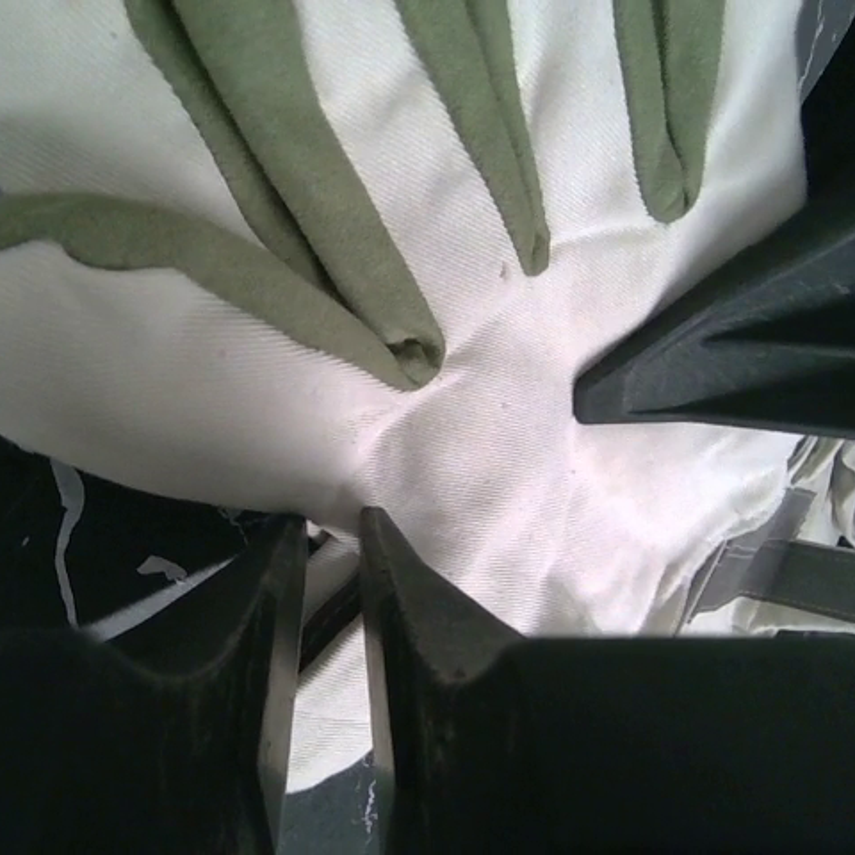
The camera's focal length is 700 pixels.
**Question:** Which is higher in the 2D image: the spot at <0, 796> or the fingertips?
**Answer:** the fingertips

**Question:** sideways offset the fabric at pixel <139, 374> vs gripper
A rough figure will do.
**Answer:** 1 inch to the left

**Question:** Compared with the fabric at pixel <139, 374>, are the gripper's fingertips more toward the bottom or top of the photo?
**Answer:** bottom

